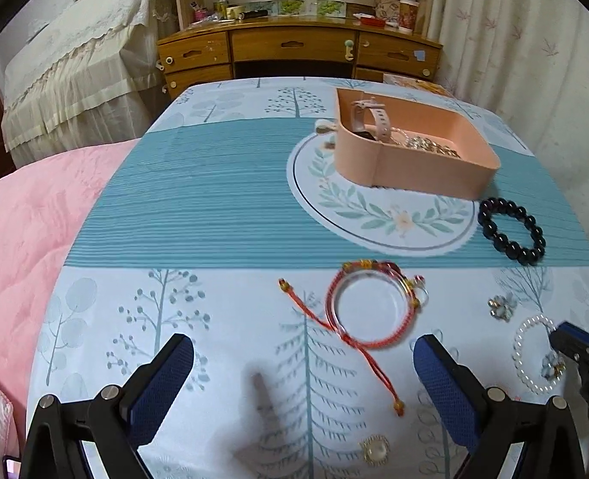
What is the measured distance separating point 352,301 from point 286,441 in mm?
99

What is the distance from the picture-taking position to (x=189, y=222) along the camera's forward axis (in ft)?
0.709

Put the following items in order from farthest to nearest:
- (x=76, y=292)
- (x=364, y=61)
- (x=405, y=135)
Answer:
(x=364, y=61) → (x=405, y=135) → (x=76, y=292)

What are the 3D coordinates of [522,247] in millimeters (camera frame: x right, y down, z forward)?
(216, 2, 181)

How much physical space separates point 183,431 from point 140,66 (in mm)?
1356

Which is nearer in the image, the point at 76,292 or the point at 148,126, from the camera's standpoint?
the point at 76,292

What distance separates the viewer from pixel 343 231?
20.6cm

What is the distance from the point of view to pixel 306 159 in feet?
0.871

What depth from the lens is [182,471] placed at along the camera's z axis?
100 millimetres

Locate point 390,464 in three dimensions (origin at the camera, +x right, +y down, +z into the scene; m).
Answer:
(0.055, 0.128, 0.103)

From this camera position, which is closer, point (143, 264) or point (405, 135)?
point (143, 264)

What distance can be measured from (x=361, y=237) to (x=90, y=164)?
2.306ft

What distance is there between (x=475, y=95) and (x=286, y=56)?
0.732 metres

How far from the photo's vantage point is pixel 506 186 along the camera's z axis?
0.253 meters

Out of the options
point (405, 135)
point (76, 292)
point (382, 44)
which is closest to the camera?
point (76, 292)

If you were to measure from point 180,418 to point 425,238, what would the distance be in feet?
0.735

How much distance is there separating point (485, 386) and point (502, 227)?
0.543 feet

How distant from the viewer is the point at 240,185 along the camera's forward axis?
24.2 centimetres

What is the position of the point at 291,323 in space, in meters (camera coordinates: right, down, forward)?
(-0.002, 0.053, 0.161)

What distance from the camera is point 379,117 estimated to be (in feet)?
0.749

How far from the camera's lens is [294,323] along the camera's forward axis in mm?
161

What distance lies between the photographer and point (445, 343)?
0.483 feet
